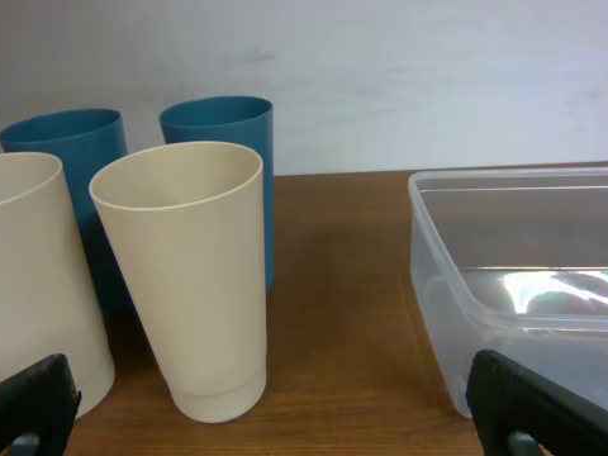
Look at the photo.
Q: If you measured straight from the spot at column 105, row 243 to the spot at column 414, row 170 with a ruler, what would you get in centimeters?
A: 46.1 cm
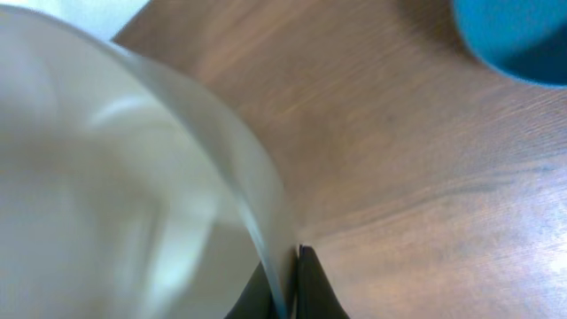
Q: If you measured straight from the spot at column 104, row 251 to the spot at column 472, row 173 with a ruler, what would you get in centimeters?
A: 33.9 cm
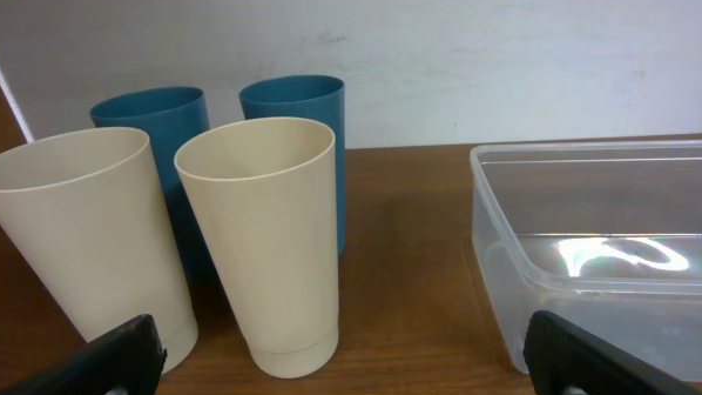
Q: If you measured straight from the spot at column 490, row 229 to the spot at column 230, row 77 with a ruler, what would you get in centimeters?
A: 45.9 cm
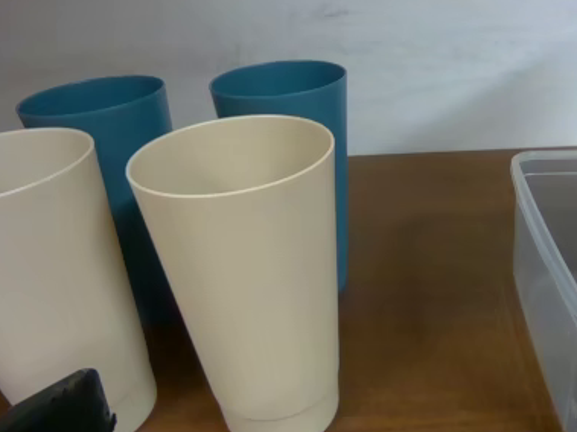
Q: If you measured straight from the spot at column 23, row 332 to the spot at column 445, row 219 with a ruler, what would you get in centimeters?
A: 35.6 cm
